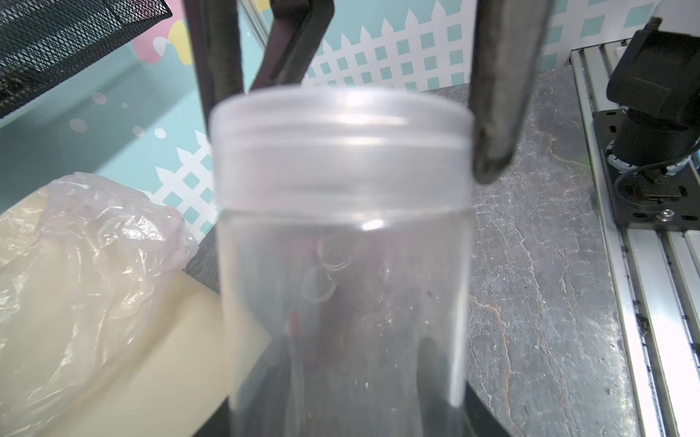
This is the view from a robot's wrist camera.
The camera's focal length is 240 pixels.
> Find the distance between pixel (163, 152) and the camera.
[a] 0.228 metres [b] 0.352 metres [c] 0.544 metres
c
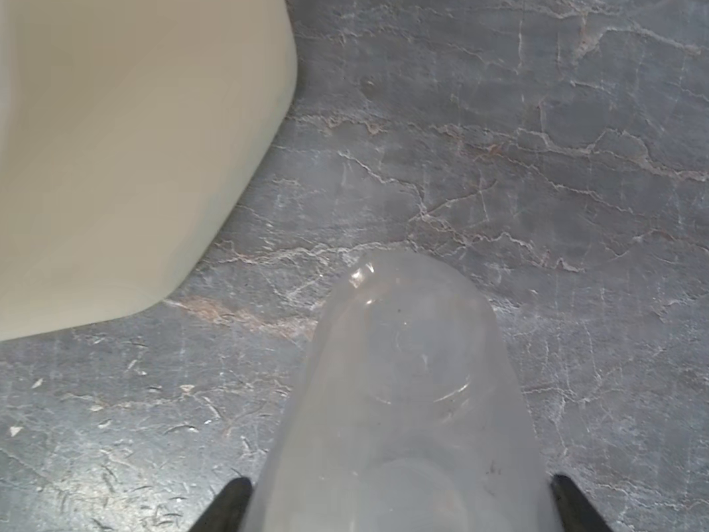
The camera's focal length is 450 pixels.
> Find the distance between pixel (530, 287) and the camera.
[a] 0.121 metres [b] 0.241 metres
b
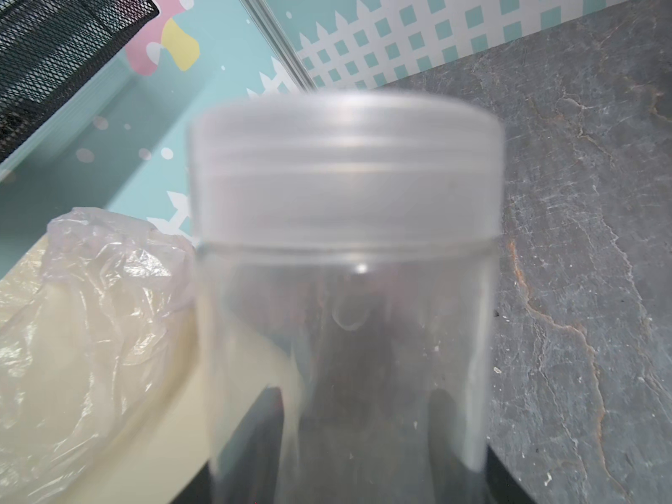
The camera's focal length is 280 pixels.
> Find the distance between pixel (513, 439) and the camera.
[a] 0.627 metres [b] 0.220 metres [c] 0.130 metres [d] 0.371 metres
b
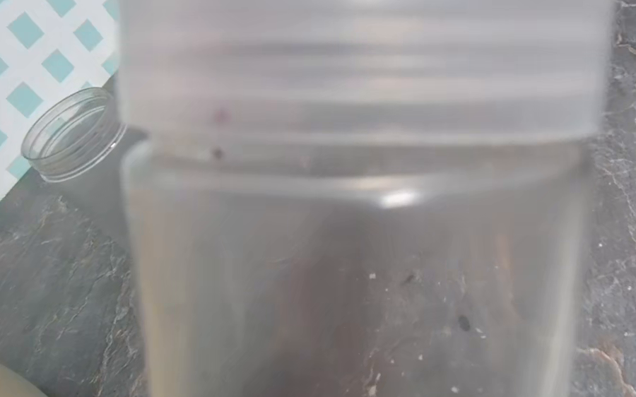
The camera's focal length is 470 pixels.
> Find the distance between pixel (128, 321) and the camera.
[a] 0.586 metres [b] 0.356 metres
b
